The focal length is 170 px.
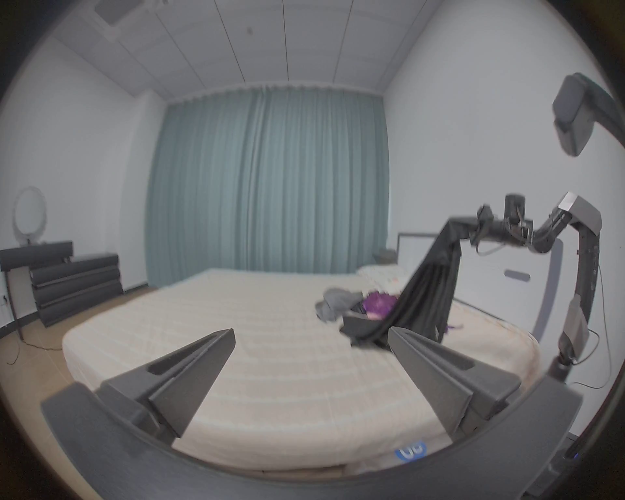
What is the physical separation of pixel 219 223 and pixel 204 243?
1.038 feet

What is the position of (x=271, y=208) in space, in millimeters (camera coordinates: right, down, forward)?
(-459, -473, 1861)

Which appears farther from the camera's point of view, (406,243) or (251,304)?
(406,243)

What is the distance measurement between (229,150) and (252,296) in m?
1.82

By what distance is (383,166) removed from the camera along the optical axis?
6.224 feet

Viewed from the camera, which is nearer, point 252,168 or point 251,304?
point 251,304

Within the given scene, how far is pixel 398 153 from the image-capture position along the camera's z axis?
1.65 meters

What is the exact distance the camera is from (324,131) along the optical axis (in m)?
1.81

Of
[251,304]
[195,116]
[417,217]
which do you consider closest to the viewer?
[251,304]

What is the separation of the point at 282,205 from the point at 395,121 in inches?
68.30

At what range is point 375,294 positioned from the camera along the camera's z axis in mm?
840

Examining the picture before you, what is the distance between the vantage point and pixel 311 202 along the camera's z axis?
1879 mm

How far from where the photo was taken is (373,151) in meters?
1.88

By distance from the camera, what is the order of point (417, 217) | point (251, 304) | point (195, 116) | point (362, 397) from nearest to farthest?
point (362, 397) < point (251, 304) < point (417, 217) < point (195, 116)

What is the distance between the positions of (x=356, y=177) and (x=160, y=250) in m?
2.75

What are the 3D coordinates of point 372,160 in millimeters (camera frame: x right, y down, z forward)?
(759, -1116, 1886)

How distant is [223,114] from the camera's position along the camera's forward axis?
1.72m

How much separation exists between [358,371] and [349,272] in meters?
1.62

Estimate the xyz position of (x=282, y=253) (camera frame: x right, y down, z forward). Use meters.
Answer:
(-0.343, 0.034, 1.913)

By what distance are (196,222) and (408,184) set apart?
8.032ft

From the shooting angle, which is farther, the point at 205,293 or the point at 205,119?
the point at 205,119

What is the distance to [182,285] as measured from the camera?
1050 mm

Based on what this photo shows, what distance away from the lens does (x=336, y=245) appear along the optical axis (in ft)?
6.39
